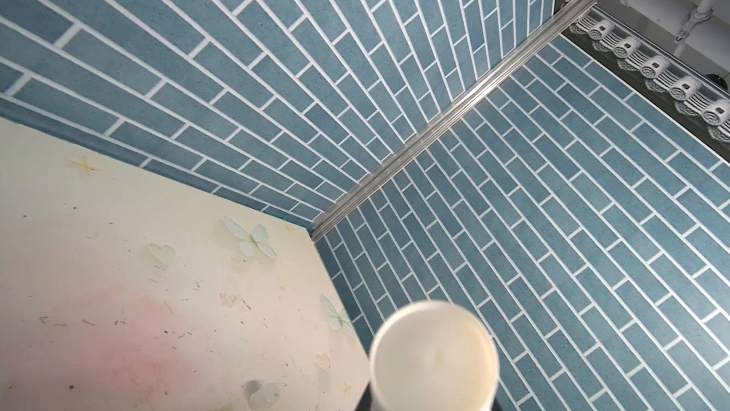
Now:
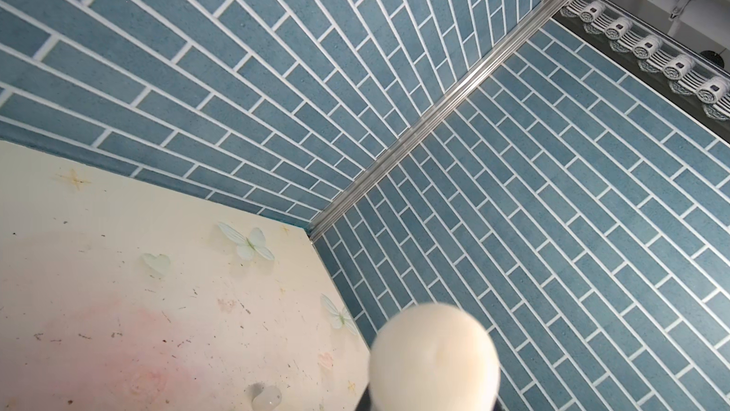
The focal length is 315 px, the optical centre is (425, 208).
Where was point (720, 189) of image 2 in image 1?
[722, 210]
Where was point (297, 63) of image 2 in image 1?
[310, 65]
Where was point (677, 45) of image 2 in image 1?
[684, 66]
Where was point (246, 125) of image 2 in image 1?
[257, 122]
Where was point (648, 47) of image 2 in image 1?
[655, 67]
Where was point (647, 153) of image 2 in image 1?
[651, 171]
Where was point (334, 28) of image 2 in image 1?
[348, 32]
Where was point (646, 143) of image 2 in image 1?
[650, 161]
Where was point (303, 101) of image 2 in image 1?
[313, 102]
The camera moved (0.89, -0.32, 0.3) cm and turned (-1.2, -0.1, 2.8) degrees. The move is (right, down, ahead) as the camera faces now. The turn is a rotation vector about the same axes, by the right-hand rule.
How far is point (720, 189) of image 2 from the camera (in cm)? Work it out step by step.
In image 1: (722, 210)
Lens distortion: small
With the camera's turn undone = (722, 210) rotated by (1.2, 0.1, -2.8) degrees = (723, 189)
Parallax in x = 723 − 720 = 3 px, too small to triangulate
Depth ≈ 60.4 cm
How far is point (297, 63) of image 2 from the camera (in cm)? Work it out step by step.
In image 1: (310, 65)
Lens distortion: small, but non-square pixels can throw off triangulation
Depth ≈ 52.3 cm
